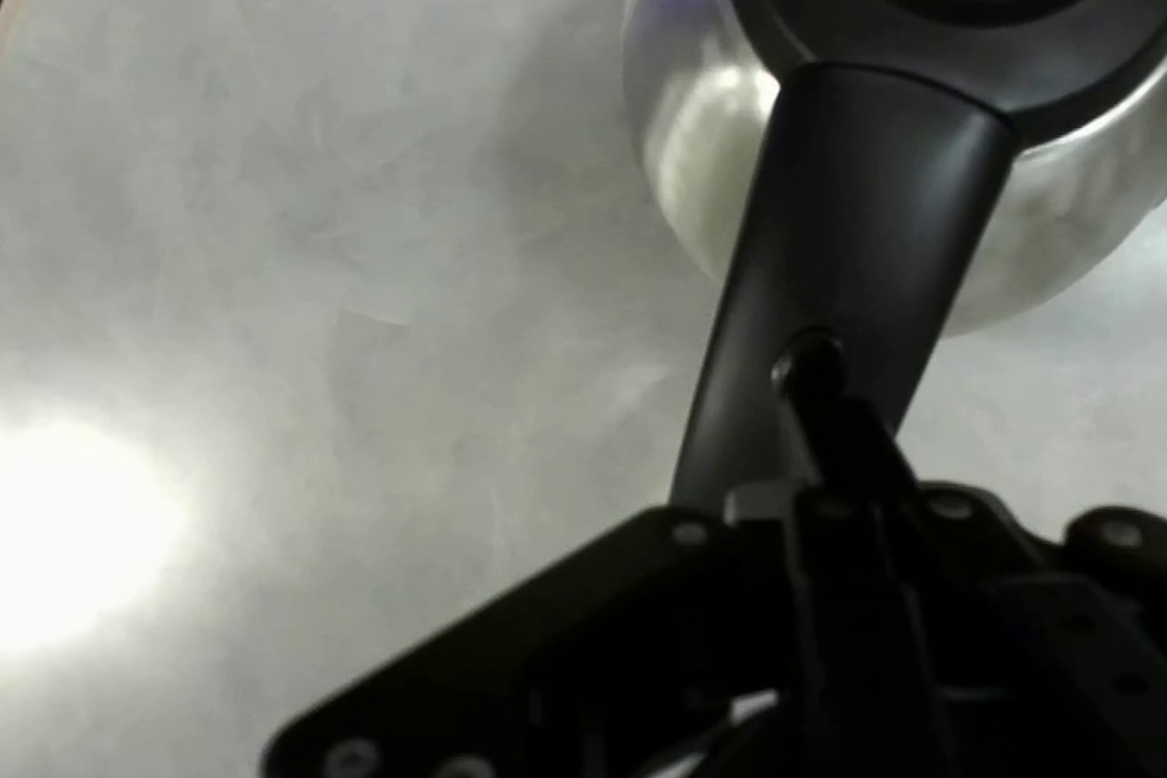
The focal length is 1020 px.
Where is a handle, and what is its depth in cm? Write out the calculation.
Pixel: (883, 162)
Endpoints: (729, 271), (938, 336)
Size in pixels = √((938 - 729)² + (336 - 271)²) = 219 px
Actual size ≈ 3.9 cm
Distance from the camera = focal length · actual size / size in pixels = 1020 · 3.9 / 219 = 18.2 cm
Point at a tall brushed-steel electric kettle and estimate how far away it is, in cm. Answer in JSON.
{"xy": [934, 13], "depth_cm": 17.7}
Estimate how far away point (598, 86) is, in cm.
40.7
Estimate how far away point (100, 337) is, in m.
0.444
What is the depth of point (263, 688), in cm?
44.6
